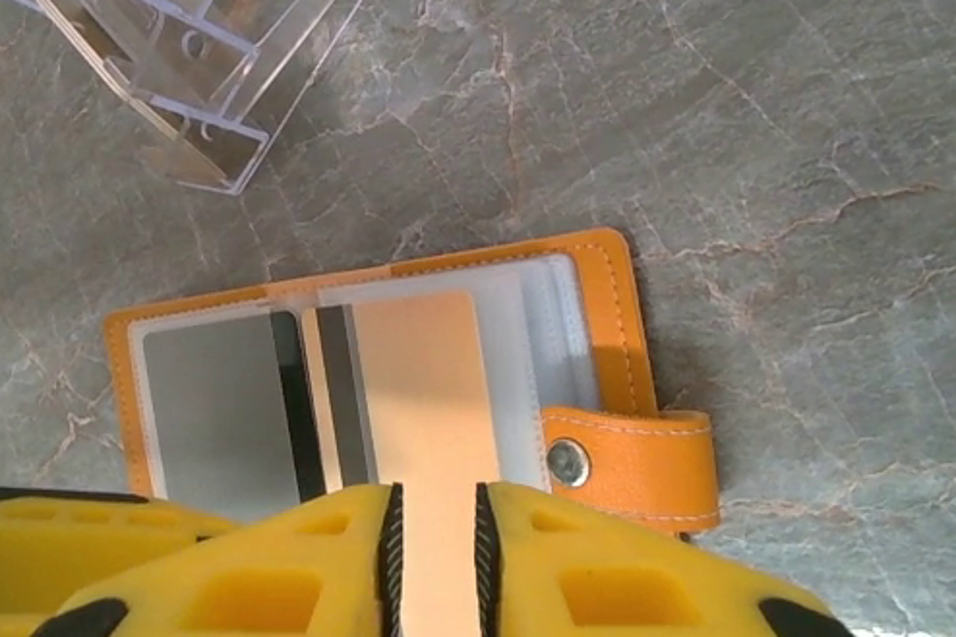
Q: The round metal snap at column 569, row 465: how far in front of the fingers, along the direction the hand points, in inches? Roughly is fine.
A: 2 in.
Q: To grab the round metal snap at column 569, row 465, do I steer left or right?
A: Right.
